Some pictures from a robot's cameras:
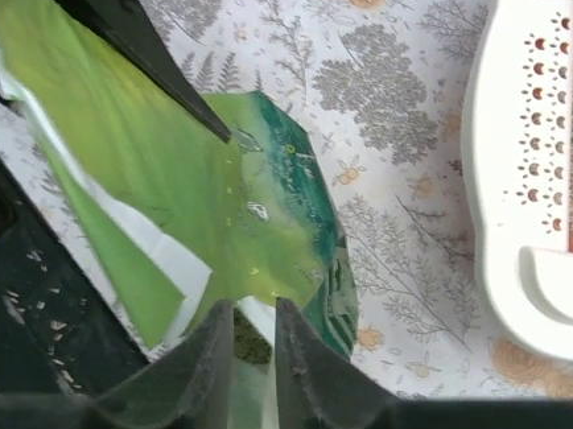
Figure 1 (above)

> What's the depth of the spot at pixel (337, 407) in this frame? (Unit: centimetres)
7.3
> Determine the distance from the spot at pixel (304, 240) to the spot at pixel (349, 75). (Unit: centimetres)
24.0
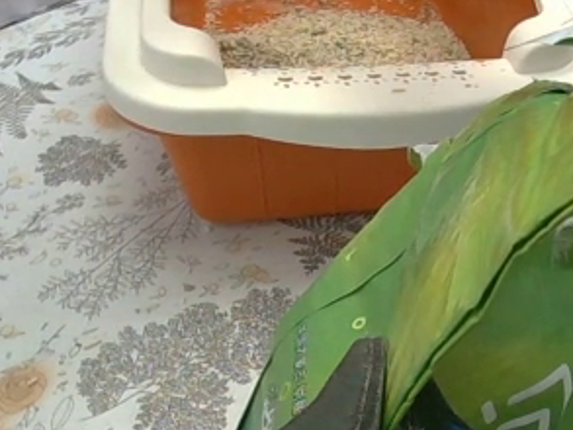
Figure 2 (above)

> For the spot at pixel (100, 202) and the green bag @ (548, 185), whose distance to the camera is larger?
spot at pixel (100, 202)
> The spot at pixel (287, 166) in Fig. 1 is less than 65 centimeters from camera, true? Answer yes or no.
yes
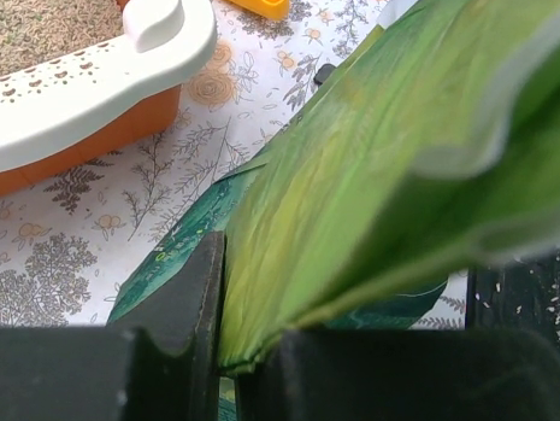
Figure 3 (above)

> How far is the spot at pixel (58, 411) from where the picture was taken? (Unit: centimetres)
3.1
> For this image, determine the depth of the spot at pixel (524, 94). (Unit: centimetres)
5.0
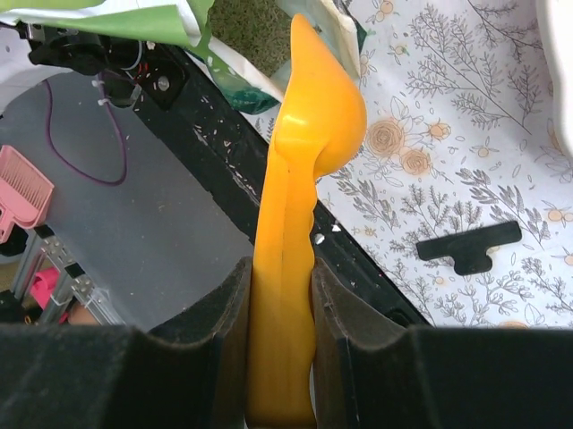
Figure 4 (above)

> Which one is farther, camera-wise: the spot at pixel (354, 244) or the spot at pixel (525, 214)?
spot at pixel (354, 244)
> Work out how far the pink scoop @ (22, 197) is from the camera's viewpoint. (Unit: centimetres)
71.2
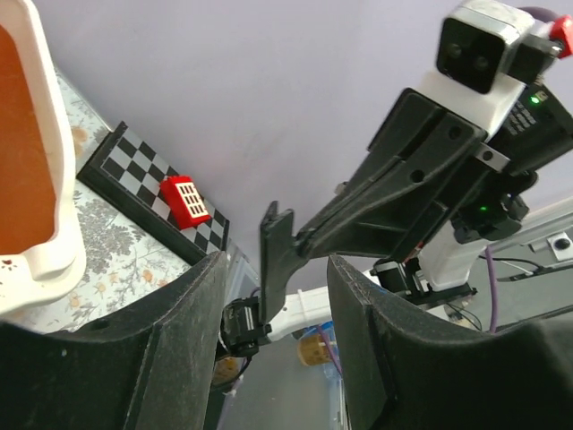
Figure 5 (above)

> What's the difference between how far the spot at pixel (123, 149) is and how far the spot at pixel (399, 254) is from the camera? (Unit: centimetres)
38.8
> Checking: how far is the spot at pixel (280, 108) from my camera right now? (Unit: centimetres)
67.5
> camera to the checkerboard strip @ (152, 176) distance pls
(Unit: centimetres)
67.0
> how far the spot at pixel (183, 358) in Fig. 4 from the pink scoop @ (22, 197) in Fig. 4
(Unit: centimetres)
85.2
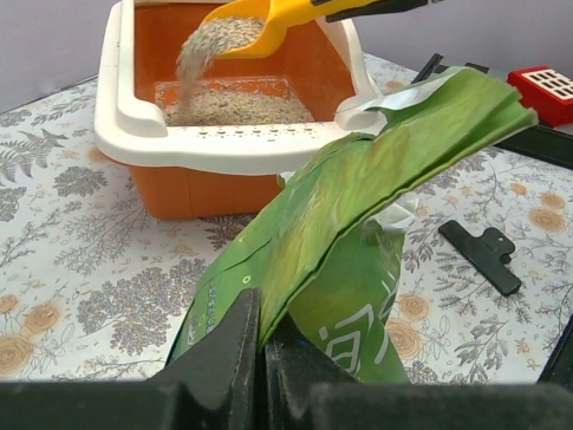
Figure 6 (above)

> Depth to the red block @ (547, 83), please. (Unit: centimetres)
63.6
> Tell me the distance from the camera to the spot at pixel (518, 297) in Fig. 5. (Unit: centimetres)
276.5
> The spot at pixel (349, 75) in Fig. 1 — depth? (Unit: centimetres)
46.0
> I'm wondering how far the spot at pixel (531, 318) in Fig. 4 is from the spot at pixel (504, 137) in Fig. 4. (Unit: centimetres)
19.4
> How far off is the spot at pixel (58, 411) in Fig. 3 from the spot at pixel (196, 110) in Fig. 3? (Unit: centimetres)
39.1
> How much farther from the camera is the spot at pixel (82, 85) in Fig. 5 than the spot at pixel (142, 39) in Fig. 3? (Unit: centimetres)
40.7
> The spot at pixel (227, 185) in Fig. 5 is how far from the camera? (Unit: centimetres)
77.6
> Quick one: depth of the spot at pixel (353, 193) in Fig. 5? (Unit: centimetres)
20.8
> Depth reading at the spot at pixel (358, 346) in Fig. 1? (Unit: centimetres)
41.5
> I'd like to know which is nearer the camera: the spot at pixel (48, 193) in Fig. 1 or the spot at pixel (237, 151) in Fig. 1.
spot at pixel (237, 151) in Fig. 1
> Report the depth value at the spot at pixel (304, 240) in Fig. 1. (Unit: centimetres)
26.5
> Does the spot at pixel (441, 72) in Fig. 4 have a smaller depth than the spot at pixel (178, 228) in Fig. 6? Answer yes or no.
yes
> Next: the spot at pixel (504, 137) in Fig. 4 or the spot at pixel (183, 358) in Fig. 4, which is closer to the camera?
spot at pixel (183, 358) in Fig. 4
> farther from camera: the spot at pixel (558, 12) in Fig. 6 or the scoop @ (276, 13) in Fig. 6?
spot at pixel (558, 12) in Fig. 6
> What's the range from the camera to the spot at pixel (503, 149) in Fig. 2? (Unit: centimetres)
12.6
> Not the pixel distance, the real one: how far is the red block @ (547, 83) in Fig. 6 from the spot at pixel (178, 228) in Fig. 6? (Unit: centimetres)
51.9
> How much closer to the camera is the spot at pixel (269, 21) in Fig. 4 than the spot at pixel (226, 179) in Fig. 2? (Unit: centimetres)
6.8
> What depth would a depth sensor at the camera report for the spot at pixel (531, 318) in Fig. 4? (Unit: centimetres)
36.9
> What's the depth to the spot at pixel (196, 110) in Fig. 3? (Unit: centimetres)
40.4
